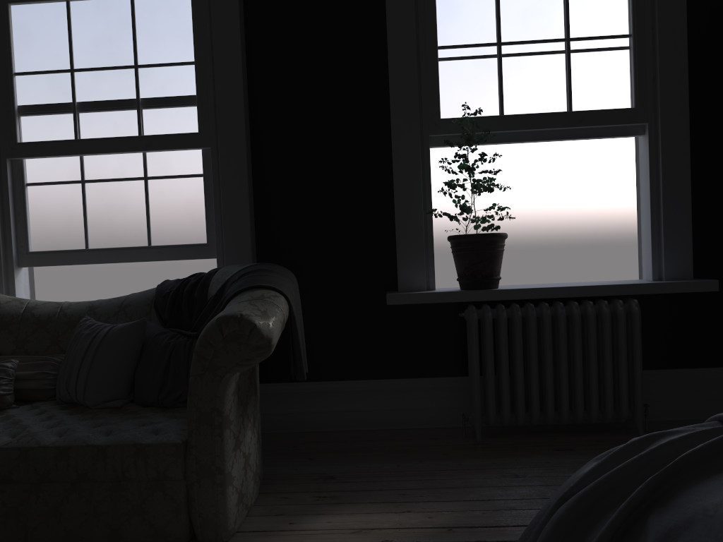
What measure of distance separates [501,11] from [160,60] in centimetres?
221

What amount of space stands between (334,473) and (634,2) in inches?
132

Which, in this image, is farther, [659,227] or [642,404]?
[659,227]

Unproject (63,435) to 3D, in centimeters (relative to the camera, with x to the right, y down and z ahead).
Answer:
(-129, 66, 271)

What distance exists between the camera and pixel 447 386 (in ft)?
13.5

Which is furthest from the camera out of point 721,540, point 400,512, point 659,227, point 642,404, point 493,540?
point 659,227

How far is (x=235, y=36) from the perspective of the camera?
13.1ft

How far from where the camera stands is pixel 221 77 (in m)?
4.00

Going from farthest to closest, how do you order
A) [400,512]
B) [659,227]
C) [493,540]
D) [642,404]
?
[659,227]
[642,404]
[400,512]
[493,540]

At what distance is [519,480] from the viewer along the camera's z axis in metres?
3.10

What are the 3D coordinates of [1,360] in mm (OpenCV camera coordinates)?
(-1980, 426, 3438)

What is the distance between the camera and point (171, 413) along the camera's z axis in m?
2.94

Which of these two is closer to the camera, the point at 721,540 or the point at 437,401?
the point at 721,540

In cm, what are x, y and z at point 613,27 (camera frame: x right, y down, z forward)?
(158, -161, 392)

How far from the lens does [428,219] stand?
4003 millimetres

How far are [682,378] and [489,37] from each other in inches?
99.1

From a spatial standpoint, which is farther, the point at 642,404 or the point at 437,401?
the point at 437,401

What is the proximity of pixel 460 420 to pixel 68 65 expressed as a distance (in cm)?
346

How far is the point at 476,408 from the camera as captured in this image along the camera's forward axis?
376cm

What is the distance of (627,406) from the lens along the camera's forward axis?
372 cm

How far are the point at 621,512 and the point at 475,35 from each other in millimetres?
3307

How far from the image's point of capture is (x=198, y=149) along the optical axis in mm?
4138

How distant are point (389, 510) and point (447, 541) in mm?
399
